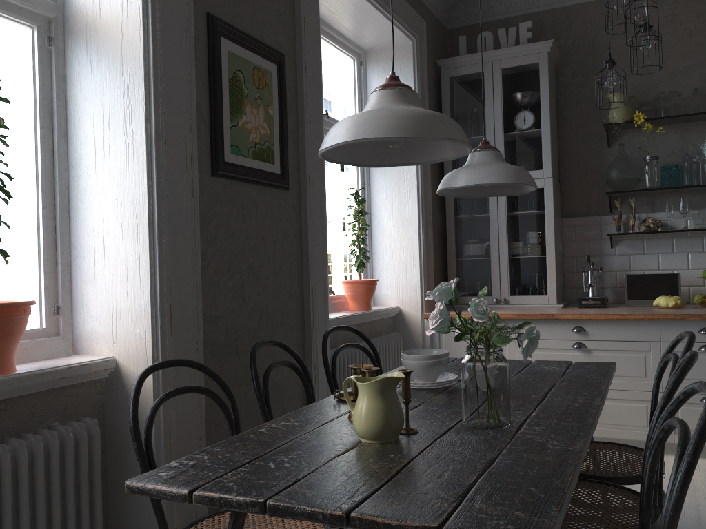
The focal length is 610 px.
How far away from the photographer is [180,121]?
6.92 ft

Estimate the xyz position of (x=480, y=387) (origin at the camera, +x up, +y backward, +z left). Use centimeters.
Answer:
(-33, -164, -27)

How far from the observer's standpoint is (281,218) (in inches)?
107

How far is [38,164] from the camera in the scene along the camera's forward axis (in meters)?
2.11

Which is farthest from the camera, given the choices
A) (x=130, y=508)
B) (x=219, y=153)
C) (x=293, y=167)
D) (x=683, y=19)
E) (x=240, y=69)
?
(x=683, y=19)

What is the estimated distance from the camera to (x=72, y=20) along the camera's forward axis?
2135mm

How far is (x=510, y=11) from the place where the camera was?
15.9ft

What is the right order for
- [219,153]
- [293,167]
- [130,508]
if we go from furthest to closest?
[293,167], [219,153], [130,508]

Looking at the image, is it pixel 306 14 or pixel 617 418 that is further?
pixel 617 418

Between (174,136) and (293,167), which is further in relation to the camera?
(293,167)

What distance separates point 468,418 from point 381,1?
115 inches

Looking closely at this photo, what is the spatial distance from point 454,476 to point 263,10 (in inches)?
84.7

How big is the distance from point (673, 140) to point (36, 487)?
4340 millimetres

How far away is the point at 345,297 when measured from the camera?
13.5ft

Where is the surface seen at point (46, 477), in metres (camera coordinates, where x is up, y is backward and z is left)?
(-0.63, -1.80, 0.98)

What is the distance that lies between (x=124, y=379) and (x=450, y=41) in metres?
4.02

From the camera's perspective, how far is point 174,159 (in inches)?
81.8

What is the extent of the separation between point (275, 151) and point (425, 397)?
1270 millimetres

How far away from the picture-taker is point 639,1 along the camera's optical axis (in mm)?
2860

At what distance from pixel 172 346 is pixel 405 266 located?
8.09ft

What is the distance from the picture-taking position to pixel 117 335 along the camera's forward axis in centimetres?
206

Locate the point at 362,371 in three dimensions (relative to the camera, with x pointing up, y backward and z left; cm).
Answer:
(-32, -182, 5)
